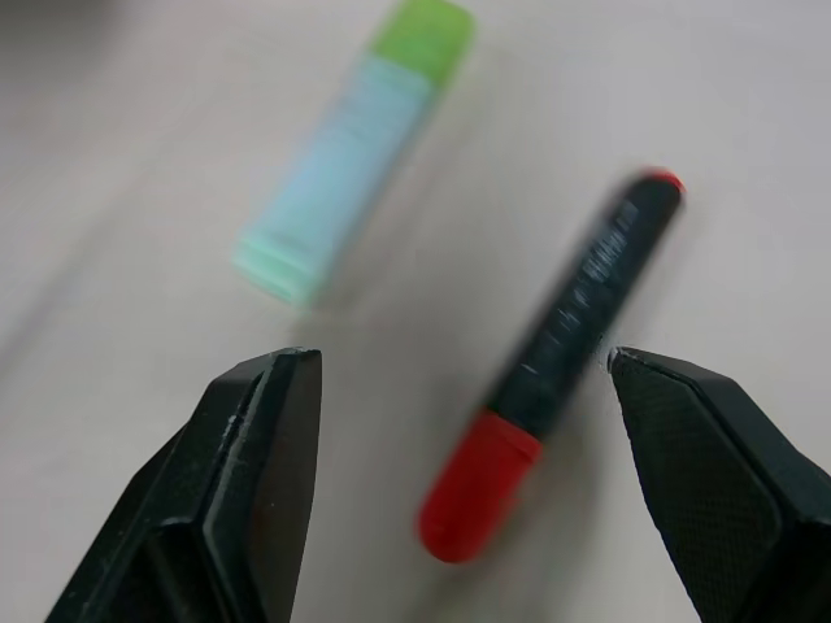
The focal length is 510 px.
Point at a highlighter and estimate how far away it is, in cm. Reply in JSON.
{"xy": [290, 249], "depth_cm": 14.4}
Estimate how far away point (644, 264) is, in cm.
14.5
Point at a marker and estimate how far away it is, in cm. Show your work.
Pixel: (469, 502)
Edge pixels: (522, 346), (578, 380)
Size in pixels = √((578 - 522)² + (380 - 346)²) = 66 px
Actual size ≈ 1.6 cm
Distance = focal length × actual size / size in pixels = 510 × 1.6 / 66 = 12.4 cm
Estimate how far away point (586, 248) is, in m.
0.144
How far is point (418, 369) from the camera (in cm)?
13.8
